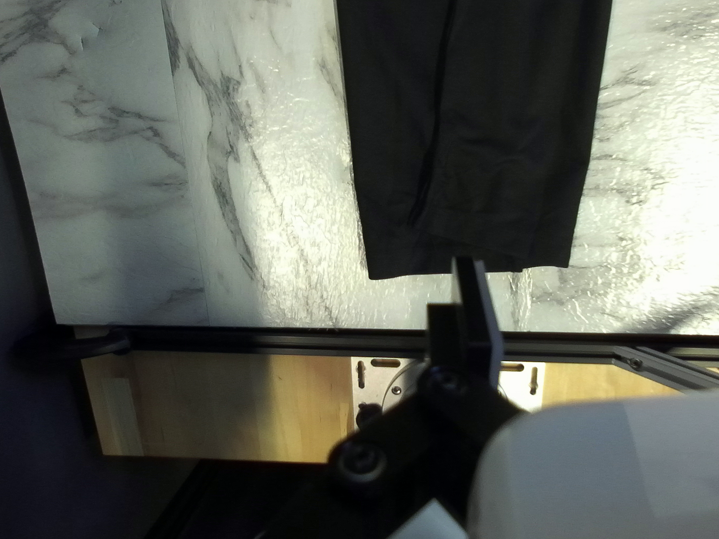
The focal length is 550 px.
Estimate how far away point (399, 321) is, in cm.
51.7
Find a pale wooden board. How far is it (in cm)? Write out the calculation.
Pixel: (240, 406)
Edges: (92, 402), (351, 410)
Size in the image = √((351 - 92)² + (410 - 402)²) = 259 px
Real size ≈ 28.1 cm
Depth = focal length · real size / size in the image = 550 · 28.1 / 259 = 59.7 cm
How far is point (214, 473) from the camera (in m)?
0.919
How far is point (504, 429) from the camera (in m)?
0.084
